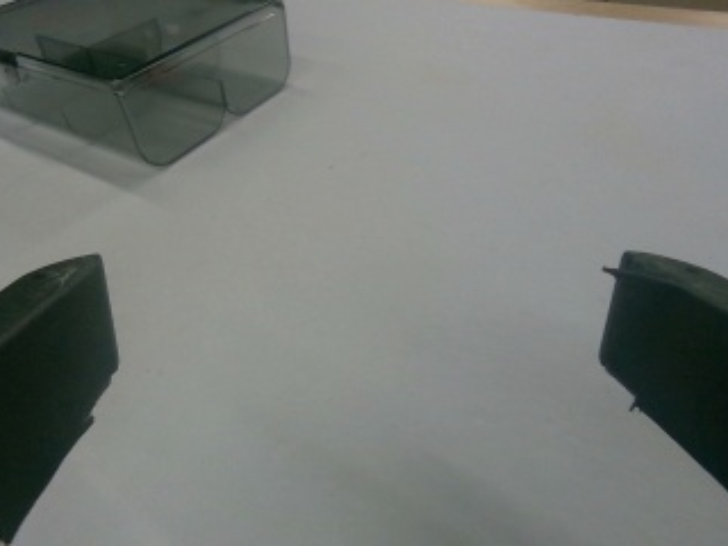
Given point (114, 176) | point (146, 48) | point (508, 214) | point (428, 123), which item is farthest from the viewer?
point (146, 48)

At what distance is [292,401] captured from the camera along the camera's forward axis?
0.150 meters

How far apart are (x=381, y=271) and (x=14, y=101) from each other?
0.247 metres

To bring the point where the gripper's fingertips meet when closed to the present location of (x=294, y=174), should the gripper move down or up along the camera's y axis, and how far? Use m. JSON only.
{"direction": "up", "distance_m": 0.055}

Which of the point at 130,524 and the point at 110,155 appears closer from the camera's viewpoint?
the point at 130,524

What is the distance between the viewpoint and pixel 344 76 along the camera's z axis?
318mm

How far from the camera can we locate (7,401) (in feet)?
0.192

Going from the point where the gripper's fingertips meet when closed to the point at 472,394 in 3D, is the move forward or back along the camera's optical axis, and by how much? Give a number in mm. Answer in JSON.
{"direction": "forward", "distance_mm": 37}

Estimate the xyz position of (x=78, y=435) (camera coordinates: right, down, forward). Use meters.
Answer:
(-0.045, 0.026, 0.074)

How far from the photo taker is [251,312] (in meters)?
0.176

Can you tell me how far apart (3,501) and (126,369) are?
107 mm

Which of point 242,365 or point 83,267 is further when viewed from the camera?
point 242,365

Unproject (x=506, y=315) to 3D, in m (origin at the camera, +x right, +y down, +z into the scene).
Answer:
(0.048, 0.014, 0.172)

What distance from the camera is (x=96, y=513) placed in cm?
12.6

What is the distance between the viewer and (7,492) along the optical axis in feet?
0.192

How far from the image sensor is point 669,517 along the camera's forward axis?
12.4 cm

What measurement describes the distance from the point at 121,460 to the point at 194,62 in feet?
0.620

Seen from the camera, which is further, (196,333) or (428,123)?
(428,123)

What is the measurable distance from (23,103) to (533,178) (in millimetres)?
279

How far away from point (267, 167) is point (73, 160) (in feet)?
0.366

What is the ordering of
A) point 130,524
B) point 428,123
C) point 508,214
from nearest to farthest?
point 130,524 → point 508,214 → point 428,123

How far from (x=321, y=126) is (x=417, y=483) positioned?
0.201 metres

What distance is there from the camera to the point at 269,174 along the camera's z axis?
24.0 cm

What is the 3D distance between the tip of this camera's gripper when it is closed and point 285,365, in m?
0.058

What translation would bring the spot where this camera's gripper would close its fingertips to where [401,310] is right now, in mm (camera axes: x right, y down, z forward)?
(14, 7, 62)

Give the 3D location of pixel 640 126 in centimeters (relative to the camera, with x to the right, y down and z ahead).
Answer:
(13.7, -7.3, 25.7)

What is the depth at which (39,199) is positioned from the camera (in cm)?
23.2
